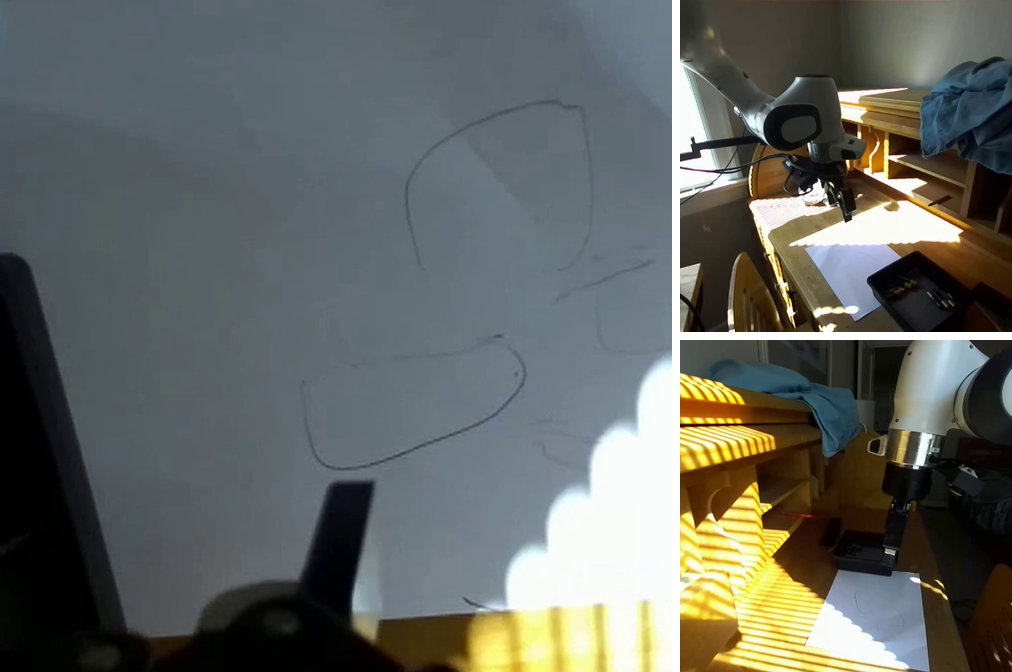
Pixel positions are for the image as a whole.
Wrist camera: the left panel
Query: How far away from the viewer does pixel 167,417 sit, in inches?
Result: 12.8 in.
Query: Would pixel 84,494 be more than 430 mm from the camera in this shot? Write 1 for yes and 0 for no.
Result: 0
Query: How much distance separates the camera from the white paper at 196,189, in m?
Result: 0.294 m.
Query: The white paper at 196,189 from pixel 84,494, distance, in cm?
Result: 11.0 cm.
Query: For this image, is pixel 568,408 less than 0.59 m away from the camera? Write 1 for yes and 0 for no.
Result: 1
